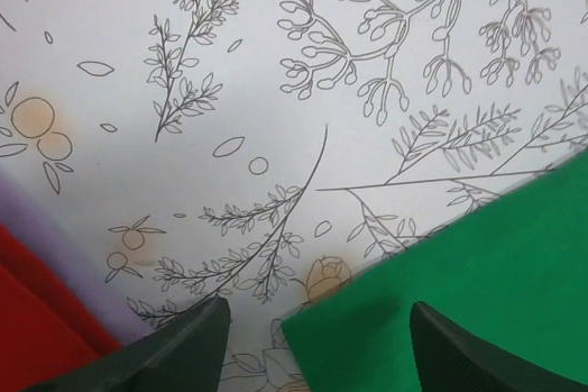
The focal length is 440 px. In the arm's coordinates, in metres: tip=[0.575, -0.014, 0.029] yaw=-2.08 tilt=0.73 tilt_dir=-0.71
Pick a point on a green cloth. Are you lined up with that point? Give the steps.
Green cloth: at (567, 273)
Spot straight below the gripper: (311, 301)
Error right in the picture ≈ 0.101 m
Error up in the picture ≈ 0.007 m
Picture right, in the arm's axes = (cos(yaw), sin(yaw)) = (cos(-2.08), sin(-2.08)) = (-0.487, -0.873)
Picture up, in the arm's axes = (-sin(yaw), cos(yaw)) = (0.873, -0.487)
Move = error right * picture right + error up * picture up = 0.101 * (-0.487, -0.873) + 0.007 * (0.873, -0.487) = (-0.043, -0.092) m
New position = tip + move = (0.575, -0.014) + (-0.043, -0.092) = (0.532, -0.106) m
Distance to move = sqrt((-0.043)^2 + (-0.092)^2) = 0.102 m
Lined up (within 0.02 m)? 0.102 >= 0.02, so no
